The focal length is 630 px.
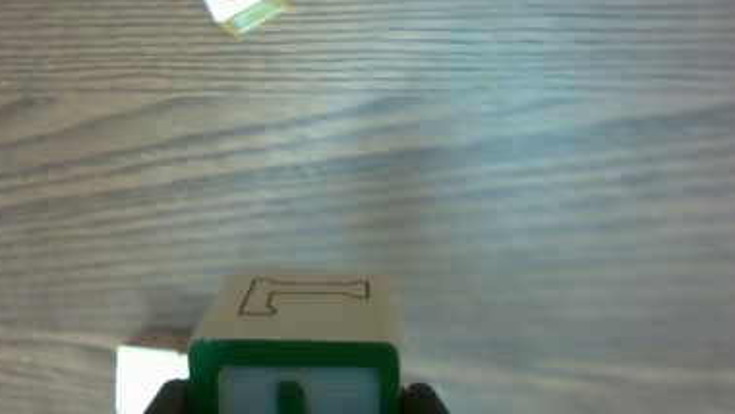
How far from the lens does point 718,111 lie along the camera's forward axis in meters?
0.283

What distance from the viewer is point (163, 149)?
30.1 cm

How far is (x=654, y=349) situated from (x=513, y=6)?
0.543 feet

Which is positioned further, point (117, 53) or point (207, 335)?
point (117, 53)

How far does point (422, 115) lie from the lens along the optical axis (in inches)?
11.48

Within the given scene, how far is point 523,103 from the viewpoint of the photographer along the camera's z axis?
28.8cm

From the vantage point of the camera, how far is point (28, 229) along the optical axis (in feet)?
1.008

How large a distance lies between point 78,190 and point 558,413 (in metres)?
0.253

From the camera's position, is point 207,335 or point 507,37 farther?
point 507,37

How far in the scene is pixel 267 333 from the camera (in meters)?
0.083

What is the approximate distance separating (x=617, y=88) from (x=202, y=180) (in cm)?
19.6

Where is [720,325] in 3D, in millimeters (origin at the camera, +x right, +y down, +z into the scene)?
(154, 52, 288)

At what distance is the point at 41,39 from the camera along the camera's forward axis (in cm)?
30.2

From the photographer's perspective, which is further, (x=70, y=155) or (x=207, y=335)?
(x=70, y=155)

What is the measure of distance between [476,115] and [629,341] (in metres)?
0.122

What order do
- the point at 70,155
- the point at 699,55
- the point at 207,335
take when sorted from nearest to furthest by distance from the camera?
the point at 207,335
the point at 699,55
the point at 70,155

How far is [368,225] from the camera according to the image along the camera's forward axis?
0.296 metres

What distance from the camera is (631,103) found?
0.285m

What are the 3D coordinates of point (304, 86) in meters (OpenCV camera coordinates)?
(-0.030, -0.057, 0.294)

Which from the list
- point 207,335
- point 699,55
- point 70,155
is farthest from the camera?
point 70,155

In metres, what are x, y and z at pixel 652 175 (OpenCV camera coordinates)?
(0.125, -0.014, 0.286)

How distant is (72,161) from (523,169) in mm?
219

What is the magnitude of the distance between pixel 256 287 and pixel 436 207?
0.198m
